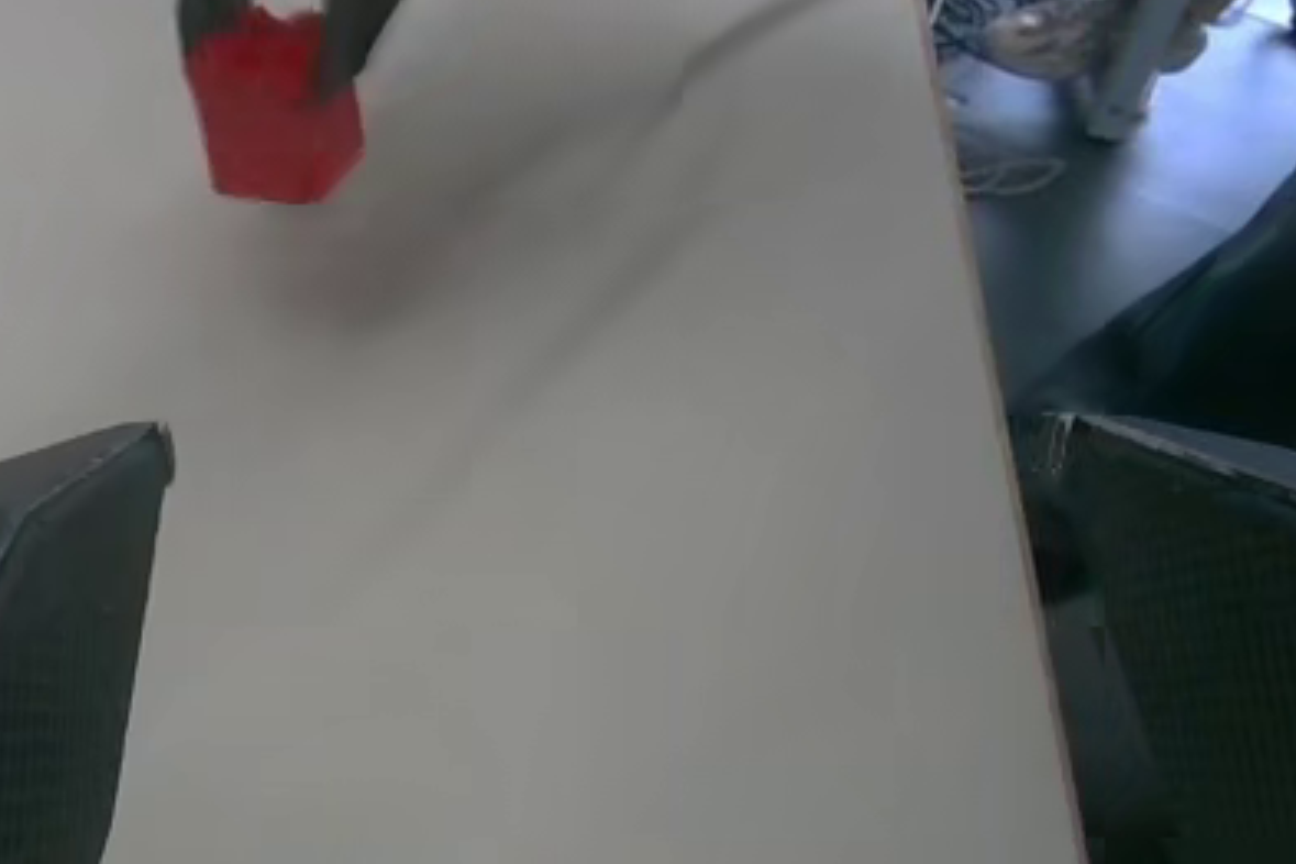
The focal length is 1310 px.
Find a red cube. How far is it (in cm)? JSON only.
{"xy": [278, 110], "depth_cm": 32.9}
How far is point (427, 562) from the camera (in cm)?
29.3
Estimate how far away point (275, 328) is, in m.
0.34
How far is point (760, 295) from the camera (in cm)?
34.5
